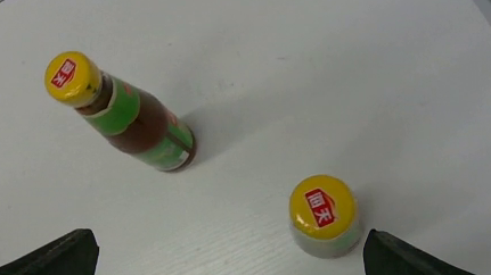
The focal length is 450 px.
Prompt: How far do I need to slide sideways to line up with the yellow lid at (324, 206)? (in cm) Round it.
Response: Roughly 5 cm right.

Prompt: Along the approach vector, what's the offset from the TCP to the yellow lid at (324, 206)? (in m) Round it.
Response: 0.05 m.

